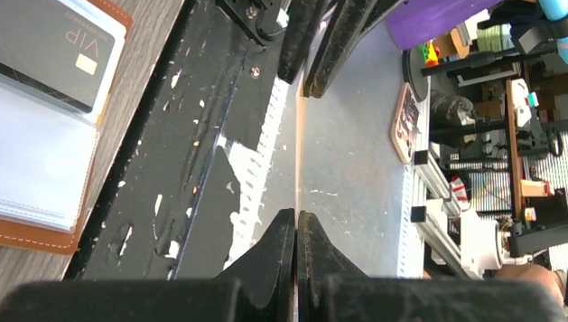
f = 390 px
**Is the point at <221, 108> less than 6 inches from the camera?**
No.

**Between the point at <408, 155> and the point at <225, 70>, which is nearer the lens?**
The point at <225, 70>.

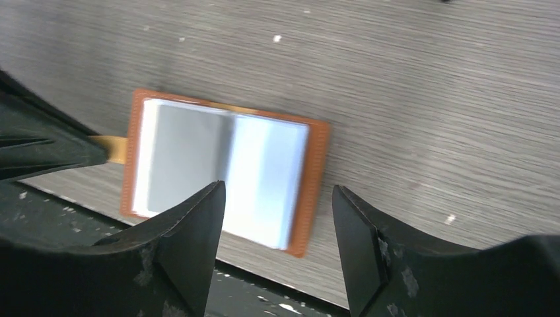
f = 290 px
**Is the point at <500, 57> less than 5.8 inches from the camera?**
No.

**Between the point at <209, 189> and the point at <20, 185>, which is nearer the lens?**
The point at <209, 189>.

